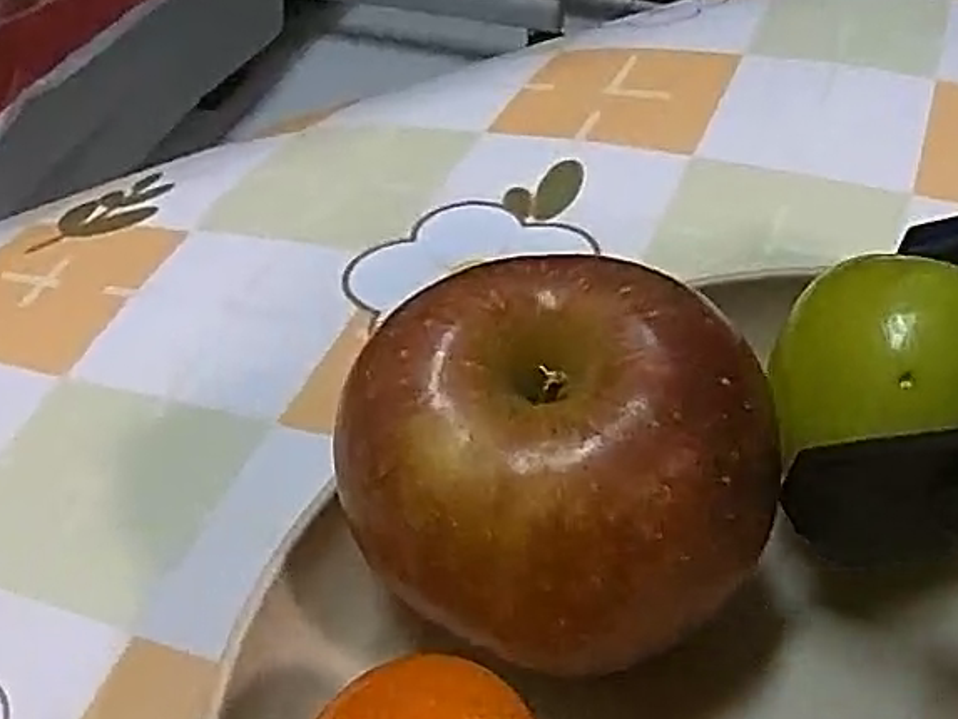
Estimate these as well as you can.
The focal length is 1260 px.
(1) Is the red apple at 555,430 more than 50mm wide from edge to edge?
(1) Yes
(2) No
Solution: (1) Yes
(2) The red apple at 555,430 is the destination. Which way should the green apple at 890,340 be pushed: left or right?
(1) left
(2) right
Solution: (1) left
